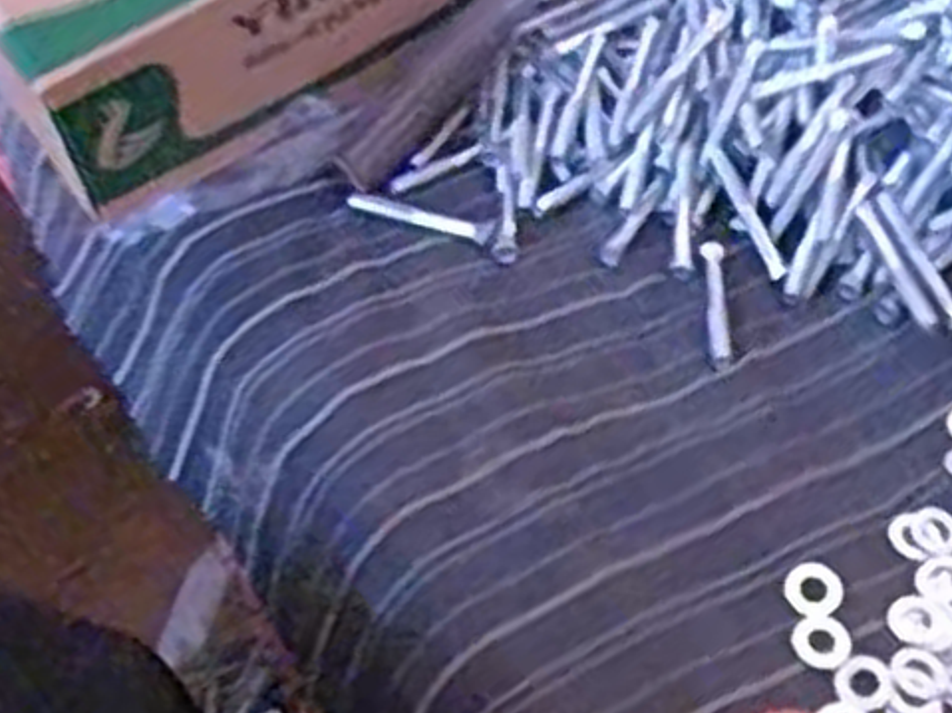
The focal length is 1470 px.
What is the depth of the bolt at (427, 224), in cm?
54.2
